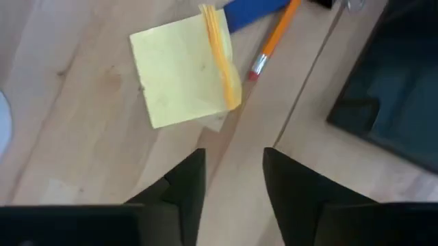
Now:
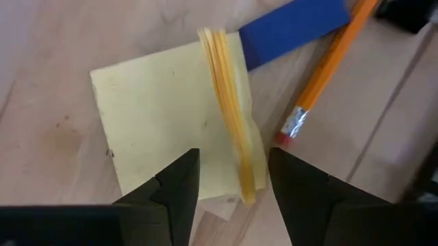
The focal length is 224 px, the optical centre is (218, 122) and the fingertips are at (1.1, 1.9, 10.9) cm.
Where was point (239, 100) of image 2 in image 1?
[225, 51]
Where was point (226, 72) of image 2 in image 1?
[216, 33]
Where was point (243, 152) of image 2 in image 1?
[227, 82]
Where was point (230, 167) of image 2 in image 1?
[218, 95]
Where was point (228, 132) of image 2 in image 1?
[218, 72]
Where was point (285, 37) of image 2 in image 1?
[251, 12]
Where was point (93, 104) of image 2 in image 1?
[131, 56]
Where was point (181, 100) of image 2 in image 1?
[188, 52]
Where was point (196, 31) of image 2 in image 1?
[197, 7]
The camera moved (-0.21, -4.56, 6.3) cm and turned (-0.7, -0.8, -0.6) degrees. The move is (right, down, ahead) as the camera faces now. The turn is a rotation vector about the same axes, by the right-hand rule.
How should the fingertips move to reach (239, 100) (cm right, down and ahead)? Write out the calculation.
Match in image 1: (225, 51)
Lens distortion: small
Without the rotation = (225, 51) rotated by (0.7, 0.8, 0.6) degrees = (229, 48)
Shift in y = 48 - 100 = -52 px
Pixels from centre = 48 - 122 = -74 px
Depth = (focal length × move down - pixels from centre × move ahead) / shift = (224 × (-4.56) - (-74) × 6.3) / (-52) = (-1021.44 - (-466.2)) / (-52) = -555.24 / (-52) = 10.7 cm
Right of the camera = (x - centre x) × depth / focal length = (239 - 218) × 10.7 / 224 = 1.0 cm
Down from the camera = (y - centre y) × depth / focal length = (100 - 122) × 10.7 / 224 = -1.1 cm
Offset = (right, down, depth) - fingertips = (1.0, -1.1, 10.7) - (1.1, 1.9, 10.9) = (-0.1, -3.0, -0.2) cm
Between the fingers? no
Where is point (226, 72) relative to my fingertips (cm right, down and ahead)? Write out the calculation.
Match in image 1: (216, 33)
Lens distortion: small
Without the rotation = (216, 33) rotated by (0.7, 0.8, 0.6) degrees = (220, 30)
Shift in y = 30 - 72 = -42 px
Pixels from centre = 30 - 122 = -92 px
Depth = (focal length × move down - pixels from centre × move ahead) / shift = (224 × (-4.56) - (-92) × 6.3) / (-42) = (-1021.44 - (-579.6)) / (-42) = -441.84 / (-42) = 10.5 cm
Right of the camera = (x - centre x) × depth / focal length = (226 - 218) × 10.5 / 224 = 0.4 cm
Down from the camera = (y - centre y) × depth / focal length = (72 - 122) × 10.5 / 224 = -2.3 cm
Offset = (right, down, depth) - fingertips = (0.4, -2.3, 10.5) - (1.1, 1.9, 10.9) = (-0.7, -4.2, -0.4) cm
Between the fingers? no
